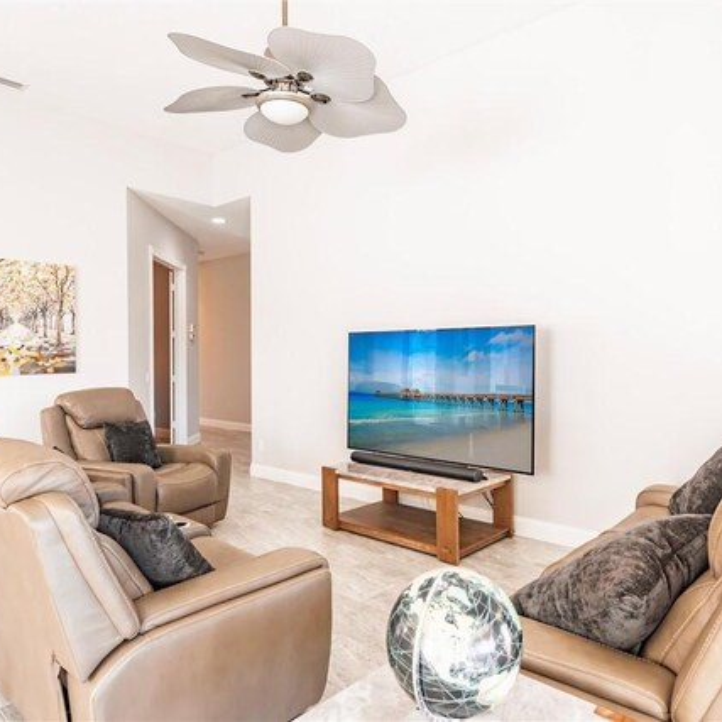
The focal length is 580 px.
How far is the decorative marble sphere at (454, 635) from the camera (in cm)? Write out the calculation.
Edge pixels: (454, 566), (454, 721)
Real size ≈ 25.9 cm
Size in the image = 721 - 566 = 155 px
Distance = focal length * real size / size in the image = 580 * 25.9 / 155 = 96.9 cm
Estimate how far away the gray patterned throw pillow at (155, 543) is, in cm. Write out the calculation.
Edge pixels: (107, 506), (181, 583)
Real size ≈ 30.2 cm
Size in the image = sqrt((181 - 107)^2 + (583 - 506)^2) = 107 px
Distance = focal length * real size / size in the image = 580 * 30.2 / 107 = 163.7 cm
